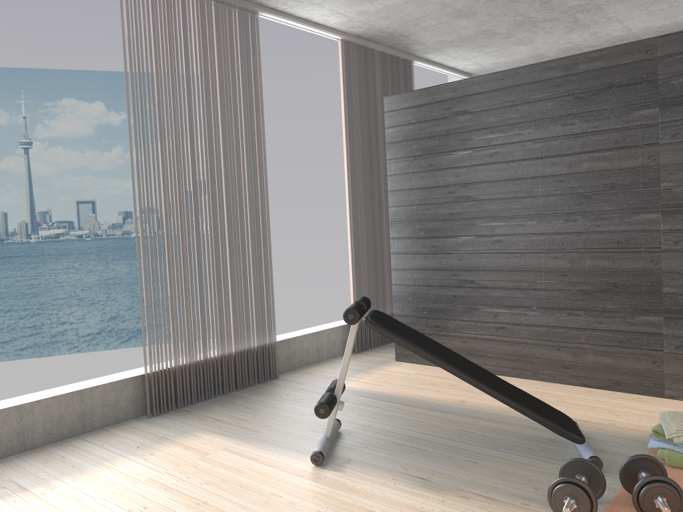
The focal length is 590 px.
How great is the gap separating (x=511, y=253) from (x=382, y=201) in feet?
5.45

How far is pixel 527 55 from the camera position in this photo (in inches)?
237

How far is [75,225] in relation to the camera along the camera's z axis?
3074 cm

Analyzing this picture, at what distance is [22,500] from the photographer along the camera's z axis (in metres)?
2.60

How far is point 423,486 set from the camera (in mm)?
2540

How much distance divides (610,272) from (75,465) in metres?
3.25

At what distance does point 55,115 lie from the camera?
99.3ft

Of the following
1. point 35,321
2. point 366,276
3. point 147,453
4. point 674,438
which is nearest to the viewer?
point 674,438

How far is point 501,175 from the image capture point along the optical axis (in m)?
4.13

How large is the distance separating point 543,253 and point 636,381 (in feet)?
3.19

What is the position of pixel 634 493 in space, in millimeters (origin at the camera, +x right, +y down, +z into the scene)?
(1061, 858, 2141)

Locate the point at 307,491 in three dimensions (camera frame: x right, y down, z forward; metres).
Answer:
(-0.14, 1.01, 2.54)

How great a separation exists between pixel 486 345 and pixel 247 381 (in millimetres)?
1748

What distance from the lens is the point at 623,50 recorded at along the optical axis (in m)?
3.57

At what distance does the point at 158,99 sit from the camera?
147 inches

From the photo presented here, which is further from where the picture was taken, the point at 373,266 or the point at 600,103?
the point at 373,266

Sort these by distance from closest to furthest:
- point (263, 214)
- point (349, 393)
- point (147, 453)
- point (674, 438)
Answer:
point (674, 438) → point (147, 453) → point (349, 393) → point (263, 214)

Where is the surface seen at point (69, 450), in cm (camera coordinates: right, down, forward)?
(-146, 105, 318)

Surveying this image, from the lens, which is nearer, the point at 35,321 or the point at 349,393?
the point at 349,393

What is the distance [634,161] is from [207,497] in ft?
9.93

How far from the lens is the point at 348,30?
4966 mm

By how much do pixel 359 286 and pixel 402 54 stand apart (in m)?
2.28
